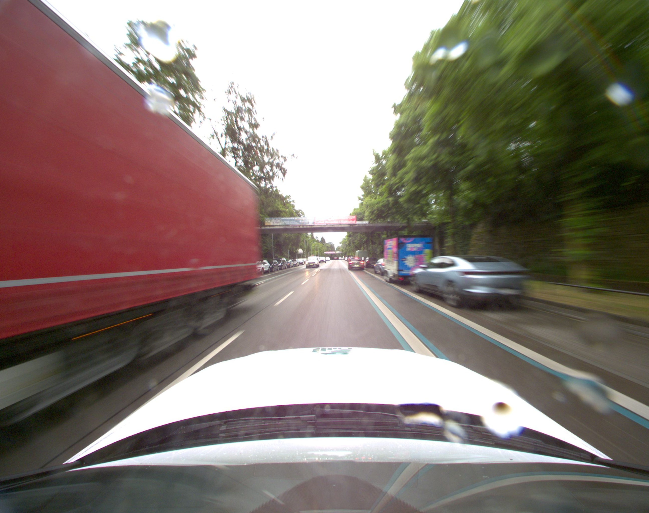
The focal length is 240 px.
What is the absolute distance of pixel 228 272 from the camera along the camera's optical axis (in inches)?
232

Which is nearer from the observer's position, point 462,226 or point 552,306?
point 552,306

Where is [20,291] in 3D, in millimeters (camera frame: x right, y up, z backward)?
(-2592, -299, -2043)

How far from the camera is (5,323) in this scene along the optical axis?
6.26 ft

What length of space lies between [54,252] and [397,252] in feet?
39.7

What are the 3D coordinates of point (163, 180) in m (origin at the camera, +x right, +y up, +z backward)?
(-2.63, 1.16, -3.86)

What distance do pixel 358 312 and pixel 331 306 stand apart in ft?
3.59

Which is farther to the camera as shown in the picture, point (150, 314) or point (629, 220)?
point (629, 220)

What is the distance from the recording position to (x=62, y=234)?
7.73 feet

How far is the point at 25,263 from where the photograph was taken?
2068 millimetres

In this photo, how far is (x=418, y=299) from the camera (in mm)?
8241

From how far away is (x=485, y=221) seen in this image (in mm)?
19829

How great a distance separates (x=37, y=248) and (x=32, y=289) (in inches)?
14.0

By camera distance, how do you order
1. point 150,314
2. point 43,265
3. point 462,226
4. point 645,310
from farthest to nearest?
point 462,226 > point 645,310 > point 150,314 > point 43,265

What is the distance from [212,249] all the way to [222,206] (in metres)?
1.21

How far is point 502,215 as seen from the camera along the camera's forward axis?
19.4 m

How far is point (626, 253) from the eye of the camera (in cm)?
1035

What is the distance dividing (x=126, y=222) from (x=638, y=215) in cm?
1689

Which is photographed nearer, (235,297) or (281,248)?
(235,297)

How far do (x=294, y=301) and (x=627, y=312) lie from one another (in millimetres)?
8137

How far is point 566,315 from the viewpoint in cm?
585

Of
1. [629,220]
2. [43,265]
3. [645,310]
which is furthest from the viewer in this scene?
[629,220]

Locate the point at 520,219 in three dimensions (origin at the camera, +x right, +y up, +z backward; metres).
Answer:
(13.86, 2.56, -17.57)
